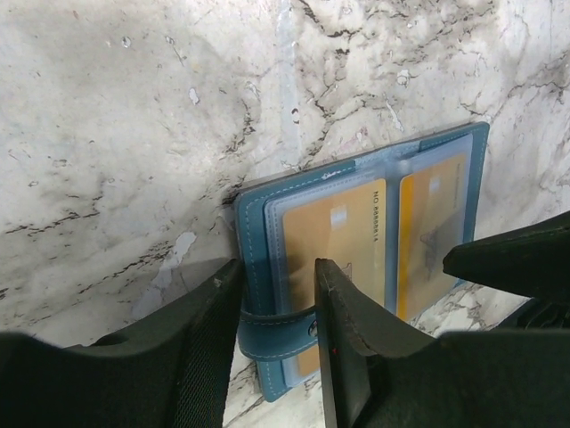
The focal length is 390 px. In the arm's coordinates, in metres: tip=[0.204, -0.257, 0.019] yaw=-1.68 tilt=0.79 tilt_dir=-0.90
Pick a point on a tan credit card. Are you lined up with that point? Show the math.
Tan credit card: pixel (333, 227)
Spot straight below the gripper: (277, 266)
Gap right in the image ≈ 0.028 m
Gap up in the image ≈ 0.010 m
Image right, in the arm's axes = (cos(yaw), sin(yaw)) = (cos(-1.68), sin(-1.68)) = (-0.109, -0.994)
Image up, in the arm's axes = (-sin(yaw), cos(yaw)) = (0.994, -0.109)
Move = gap right × image right + gap up × image up = 0.028 × (-0.109, -0.994) + 0.010 × (0.994, -0.109) = (0.007, -0.029) m
Target = tip + move = (0.204, -0.257) + (0.007, -0.029) = (0.211, -0.286) m
Distance to move = √(0.007² + (-0.029)²) = 0.030 m
Lined up (within 0.02 m)? 0.030 ≥ 0.02, so no
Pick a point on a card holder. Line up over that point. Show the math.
Card holder: pixel (278, 325)
Spot straight below the gripper: (277, 266)
Gap right in the image ≈ -0.006 m
Gap up in the image ≈ -0.019 m
Image right, in the arm's axes = (cos(yaw), sin(yaw)) = (cos(-1.68), sin(-1.68)) = (-0.109, -0.994)
Image up, in the arm's axes = (-sin(yaw), cos(yaw)) = (0.994, -0.109)
Move = gap right × image right + gap up × image up = -0.006 × (-0.109, -0.994) + (-0.019) × (0.994, -0.109) = (-0.018, 0.008) m
Target = tip + move = (0.204, -0.257) + (-0.018, 0.008) = (0.186, -0.249) m
Distance to move = √((-0.018)² + 0.008²) = 0.01970 m
Already lined up (within 0.02 m)? 0.01970 < 0.02, so yes
